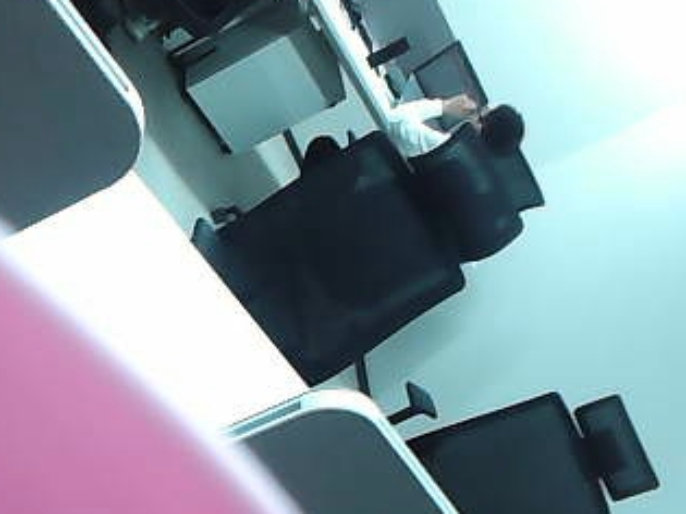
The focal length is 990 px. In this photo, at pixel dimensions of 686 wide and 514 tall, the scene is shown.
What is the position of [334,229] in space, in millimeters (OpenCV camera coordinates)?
(-22, -67, 2431)

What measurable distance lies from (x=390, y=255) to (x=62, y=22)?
2054 millimetres

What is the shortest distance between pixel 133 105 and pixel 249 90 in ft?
14.79

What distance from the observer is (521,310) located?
14.561ft

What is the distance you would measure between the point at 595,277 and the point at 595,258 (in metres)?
0.11

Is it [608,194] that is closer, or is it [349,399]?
[349,399]

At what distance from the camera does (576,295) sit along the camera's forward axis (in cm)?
437.3

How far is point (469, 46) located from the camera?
17.122 ft

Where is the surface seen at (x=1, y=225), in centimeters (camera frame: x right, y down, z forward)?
(-16.9, -1.6, 48.5)

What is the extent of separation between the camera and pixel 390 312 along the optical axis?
247.6 centimetres

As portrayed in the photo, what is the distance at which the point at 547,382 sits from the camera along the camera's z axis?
4.13m

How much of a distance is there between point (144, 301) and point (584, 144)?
4.11m

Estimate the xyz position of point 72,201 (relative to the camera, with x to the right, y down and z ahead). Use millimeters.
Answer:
(-132, -27, 479)

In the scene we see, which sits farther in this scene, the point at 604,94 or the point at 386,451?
the point at 604,94

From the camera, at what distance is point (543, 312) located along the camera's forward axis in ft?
14.37

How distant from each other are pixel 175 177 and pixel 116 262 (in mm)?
2900

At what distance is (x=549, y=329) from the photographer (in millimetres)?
4306

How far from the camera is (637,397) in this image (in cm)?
391.6

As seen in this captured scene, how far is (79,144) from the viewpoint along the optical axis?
461 millimetres

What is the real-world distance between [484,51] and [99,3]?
2.19 meters
